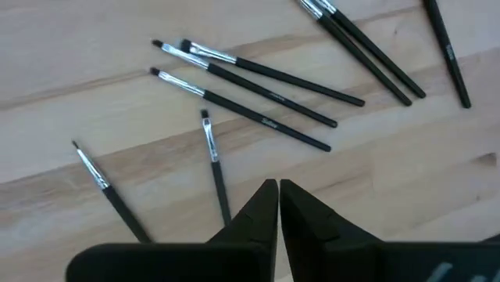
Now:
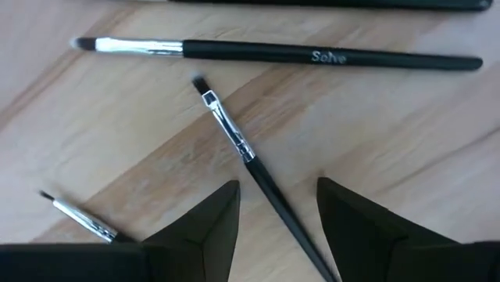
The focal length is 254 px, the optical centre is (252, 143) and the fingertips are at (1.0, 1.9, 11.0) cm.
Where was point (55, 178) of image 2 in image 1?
[83, 136]
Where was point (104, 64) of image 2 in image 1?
[157, 84]
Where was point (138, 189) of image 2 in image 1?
[139, 159]
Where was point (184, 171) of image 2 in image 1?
[172, 158]
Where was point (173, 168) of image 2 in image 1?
[167, 153]
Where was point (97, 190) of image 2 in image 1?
[109, 152]
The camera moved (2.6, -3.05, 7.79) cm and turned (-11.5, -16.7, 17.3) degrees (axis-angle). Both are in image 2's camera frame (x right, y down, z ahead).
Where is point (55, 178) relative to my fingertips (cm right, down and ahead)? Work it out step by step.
Same point in image 1: (83, 136)
Lens distortion: small
Corrected for the turn = (83, 136) rotated by (11.5, 16.7, -17.3) degrees = (171, 123)
Parallax in x = 171 - 55 = 116 px
Pixels from centre = 171 - 252 = -81 px
Depth = (focal length × move right - pixels from centre × move ahead) / parallax = (254 × 2.6 - (-81) × 7.79) / 116 = (660.4 - (-630.99)) / 116 = 1291.39 / 116 = 11.1 cm
Right of the camera = (x - centre x) × depth / focal length = (55 - 252) × 11.1 / 254 = -8.6 cm
Down from the camera = (y - centre y) × depth / focal length = (178 - 143) × 11.1 / 254 = 1.5 cm
Offset = (right, down, depth) - fingertips = (-8.6, 1.5, 11.1) - (1.0, 1.9, 11.0) = (-9.6, -0.4, 0.1) cm
Between the fingers? no
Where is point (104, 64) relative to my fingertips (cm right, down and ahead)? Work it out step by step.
Same point in image 1: (157, 84)
Lens distortion: small
Corrected for the turn = (157, 84) rotated by (11.5, 16.7, -17.3) degrees = (211, 54)
Parallax in x = 211 - 104 = 107 px
Pixels from centre = 211 - 252 = -41 px
Depth = (focal length × move right - pixels from centre × move ahead) / parallax = (254 × 2.6 - (-41) × 7.79) / 107 = (660.4 - (-319.39)) / 107 = 979.79 / 107 = 9.2 cm
Right of the camera = (x - centre x) × depth / focal length = (104 - 252) × 9.2 / 254 = -5.4 cm
Down from the camera = (y - centre y) × depth / focal length = (64 - 143) × 9.2 / 254 = -2.9 cm
Offset = (right, down, depth) - fingertips = (-5.4, -2.9, 9.2) - (1.0, 1.9, 11.0) = (-6.4, -4.8, -1.8) cm
Between the fingers? no
